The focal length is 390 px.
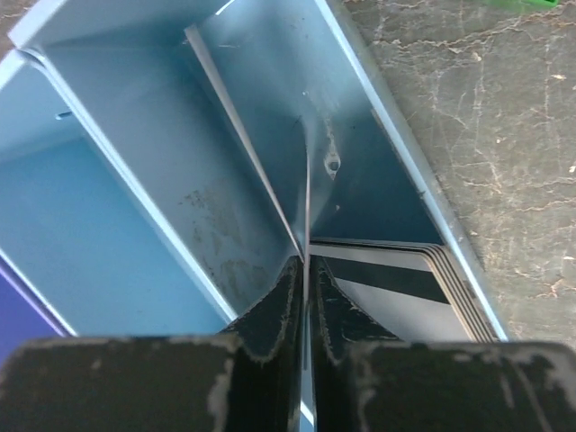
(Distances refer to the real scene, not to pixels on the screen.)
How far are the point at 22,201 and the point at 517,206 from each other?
209 millimetres

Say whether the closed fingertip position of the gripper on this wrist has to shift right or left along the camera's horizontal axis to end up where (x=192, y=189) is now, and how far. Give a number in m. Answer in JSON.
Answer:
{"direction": "left", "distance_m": 0.042}

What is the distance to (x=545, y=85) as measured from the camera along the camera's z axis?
138 millimetres

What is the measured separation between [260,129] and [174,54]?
4.6cm

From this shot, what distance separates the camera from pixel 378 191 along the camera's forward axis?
172mm

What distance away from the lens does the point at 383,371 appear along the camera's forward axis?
32mm

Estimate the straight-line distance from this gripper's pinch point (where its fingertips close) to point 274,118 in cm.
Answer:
6.7

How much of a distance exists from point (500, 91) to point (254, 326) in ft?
0.422

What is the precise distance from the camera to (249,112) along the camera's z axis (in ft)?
0.568

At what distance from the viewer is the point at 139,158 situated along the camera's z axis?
12.9 cm

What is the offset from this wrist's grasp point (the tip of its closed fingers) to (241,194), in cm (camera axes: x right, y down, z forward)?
(-2.7, -2.8, 2.0)

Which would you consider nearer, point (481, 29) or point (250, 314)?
point (250, 314)

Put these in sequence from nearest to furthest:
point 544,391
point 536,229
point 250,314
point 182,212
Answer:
point 544,391, point 250,314, point 182,212, point 536,229

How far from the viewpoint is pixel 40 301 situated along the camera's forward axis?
0.165 meters

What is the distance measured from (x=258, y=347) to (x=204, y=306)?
0.546 ft

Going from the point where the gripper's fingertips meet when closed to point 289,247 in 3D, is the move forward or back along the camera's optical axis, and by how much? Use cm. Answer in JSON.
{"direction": "forward", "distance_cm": 3.8}

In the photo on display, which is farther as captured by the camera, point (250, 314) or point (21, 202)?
point (21, 202)

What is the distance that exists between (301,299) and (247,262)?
59 mm

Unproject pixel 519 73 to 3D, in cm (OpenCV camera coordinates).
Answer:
(8.6, -5.3, 13.9)

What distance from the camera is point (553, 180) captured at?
0.493 ft

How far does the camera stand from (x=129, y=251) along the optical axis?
0.201 meters

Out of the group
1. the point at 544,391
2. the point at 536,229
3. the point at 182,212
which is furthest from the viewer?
the point at 536,229

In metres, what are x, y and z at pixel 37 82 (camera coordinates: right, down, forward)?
(-0.077, -0.041, 0.124)

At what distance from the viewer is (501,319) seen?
0.182 m

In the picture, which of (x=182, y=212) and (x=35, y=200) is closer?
(x=182, y=212)

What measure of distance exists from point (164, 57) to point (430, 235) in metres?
0.135

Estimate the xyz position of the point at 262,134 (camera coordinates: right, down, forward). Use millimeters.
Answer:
(-11, -36, 176)
